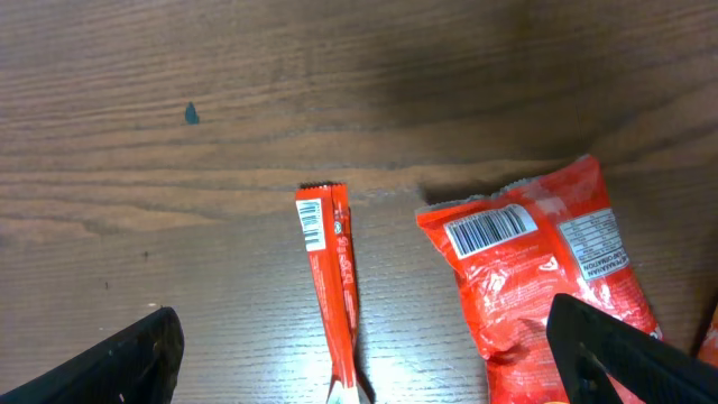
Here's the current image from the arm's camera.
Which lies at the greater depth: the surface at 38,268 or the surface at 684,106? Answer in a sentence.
Of the surface at 38,268 and the surface at 684,106, the more remote from the camera is the surface at 38,268.

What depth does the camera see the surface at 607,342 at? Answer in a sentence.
In this image, the depth of the surface at 607,342 is roughly 7.3 cm.

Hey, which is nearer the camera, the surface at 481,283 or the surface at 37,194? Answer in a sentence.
Weighing the surface at 481,283 against the surface at 37,194 for camera distance, the nearer is the surface at 481,283.

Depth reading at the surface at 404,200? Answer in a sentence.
The range from the camera to the surface at 404,200 is 23.4 cm.

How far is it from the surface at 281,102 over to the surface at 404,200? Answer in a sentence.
distance from the surface at 281,102 to the surface at 404,200 is roughly 10.6 cm

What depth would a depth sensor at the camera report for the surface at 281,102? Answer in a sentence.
The surface at 281,102 has a depth from the camera of 24.7 cm.

